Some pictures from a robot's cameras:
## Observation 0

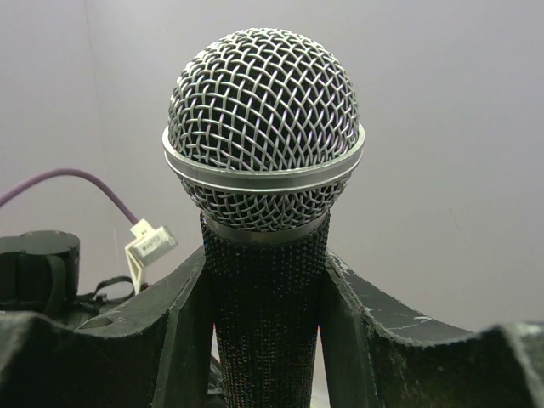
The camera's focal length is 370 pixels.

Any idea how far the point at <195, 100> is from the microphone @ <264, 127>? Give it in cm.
1.8
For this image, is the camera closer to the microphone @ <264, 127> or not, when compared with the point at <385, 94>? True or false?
True
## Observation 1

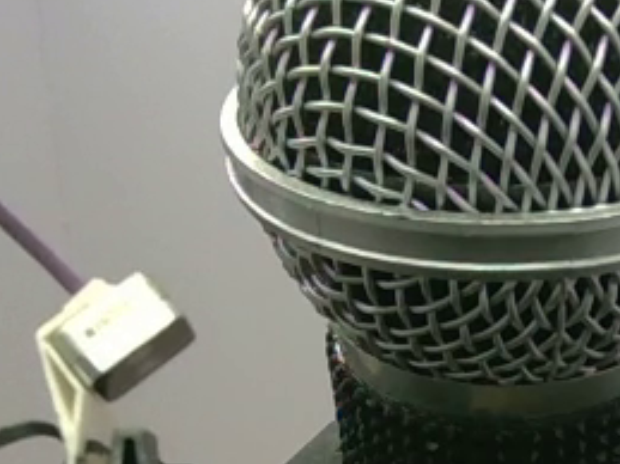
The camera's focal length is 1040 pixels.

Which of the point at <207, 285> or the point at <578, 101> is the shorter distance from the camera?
point at <578, 101>
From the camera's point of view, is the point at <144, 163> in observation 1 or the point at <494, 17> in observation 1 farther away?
point at <144, 163> in observation 1
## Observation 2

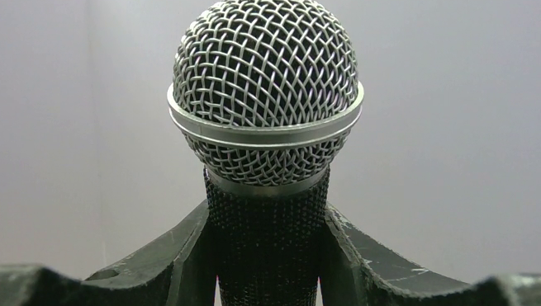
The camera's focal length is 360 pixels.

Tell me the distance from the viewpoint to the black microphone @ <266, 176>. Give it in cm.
9.0
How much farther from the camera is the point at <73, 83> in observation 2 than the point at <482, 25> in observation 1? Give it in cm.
68.1
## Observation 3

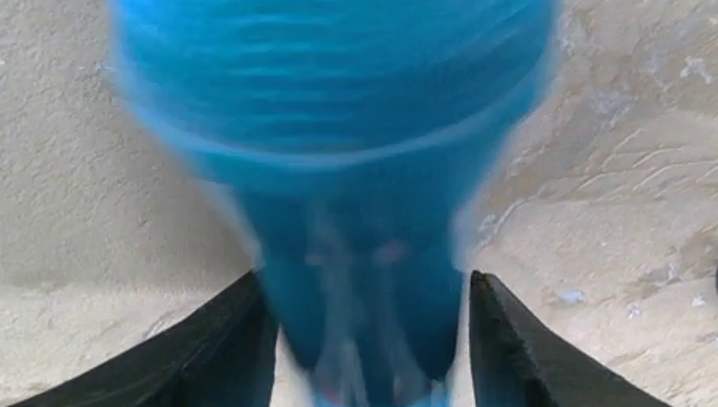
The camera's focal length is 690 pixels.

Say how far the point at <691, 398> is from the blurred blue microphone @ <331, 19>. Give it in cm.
21.9
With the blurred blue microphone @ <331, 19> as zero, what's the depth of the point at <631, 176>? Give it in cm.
4.8
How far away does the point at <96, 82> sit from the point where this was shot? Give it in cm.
10.9
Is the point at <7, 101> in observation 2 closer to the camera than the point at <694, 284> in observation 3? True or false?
False
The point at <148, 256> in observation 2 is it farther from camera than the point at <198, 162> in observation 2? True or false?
False
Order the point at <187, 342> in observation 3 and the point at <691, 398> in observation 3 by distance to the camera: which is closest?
point at <187, 342> in observation 3
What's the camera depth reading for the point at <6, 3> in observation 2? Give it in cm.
63.7
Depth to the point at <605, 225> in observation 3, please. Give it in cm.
16.0
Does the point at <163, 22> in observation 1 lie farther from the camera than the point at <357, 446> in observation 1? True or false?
True
